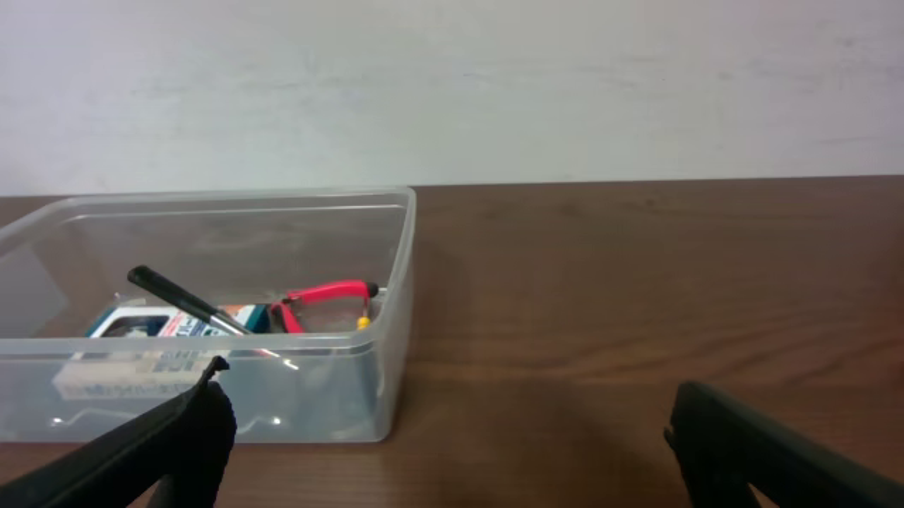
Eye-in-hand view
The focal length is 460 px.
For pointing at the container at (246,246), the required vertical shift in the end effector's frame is down.
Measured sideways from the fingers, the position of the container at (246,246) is 18.2 centimetres left.
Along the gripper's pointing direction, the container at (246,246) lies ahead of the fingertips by 30.1 centimetres.
